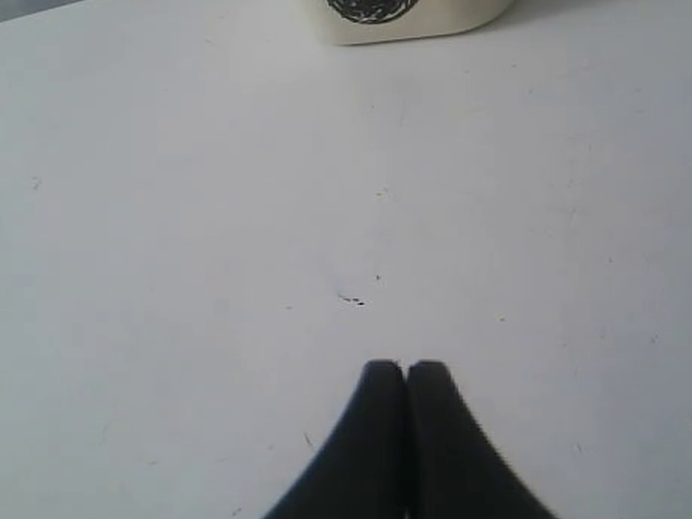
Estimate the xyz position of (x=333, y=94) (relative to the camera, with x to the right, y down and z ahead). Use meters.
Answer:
(-0.008, -0.104, 0.464)

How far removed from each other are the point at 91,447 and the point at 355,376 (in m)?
0.110

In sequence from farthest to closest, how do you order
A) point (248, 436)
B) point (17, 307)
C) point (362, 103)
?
point (362, 103) > point (17, 307) > point (248, 436)

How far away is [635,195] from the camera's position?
0.326 metres

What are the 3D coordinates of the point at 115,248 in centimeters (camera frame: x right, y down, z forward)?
(-12.2, -0.6, 40.7)

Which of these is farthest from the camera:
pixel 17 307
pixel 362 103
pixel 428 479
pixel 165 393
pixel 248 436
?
pixel 362 103

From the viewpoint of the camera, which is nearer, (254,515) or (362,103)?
(254,515)

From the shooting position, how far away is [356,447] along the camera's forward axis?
9.0cm

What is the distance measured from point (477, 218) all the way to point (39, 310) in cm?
22.2

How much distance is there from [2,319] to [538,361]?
0.878 ft

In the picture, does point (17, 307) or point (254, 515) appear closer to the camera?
point (254, 515)

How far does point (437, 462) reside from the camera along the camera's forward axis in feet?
0.283

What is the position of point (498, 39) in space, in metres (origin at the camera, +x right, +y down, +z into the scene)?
(0.096, -0.139, 0.458)

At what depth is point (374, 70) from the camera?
0.473 m

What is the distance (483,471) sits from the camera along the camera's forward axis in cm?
8.4

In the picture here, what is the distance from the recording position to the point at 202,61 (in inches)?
21.61

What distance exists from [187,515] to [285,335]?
81mm

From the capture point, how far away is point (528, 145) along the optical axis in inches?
14.70

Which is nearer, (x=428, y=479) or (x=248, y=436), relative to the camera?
(x=428, y=479)

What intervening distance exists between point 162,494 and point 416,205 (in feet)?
0.558

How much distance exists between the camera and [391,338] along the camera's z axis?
0.306 meters

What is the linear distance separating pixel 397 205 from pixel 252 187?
3.61 inches

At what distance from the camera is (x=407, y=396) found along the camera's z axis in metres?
0.103
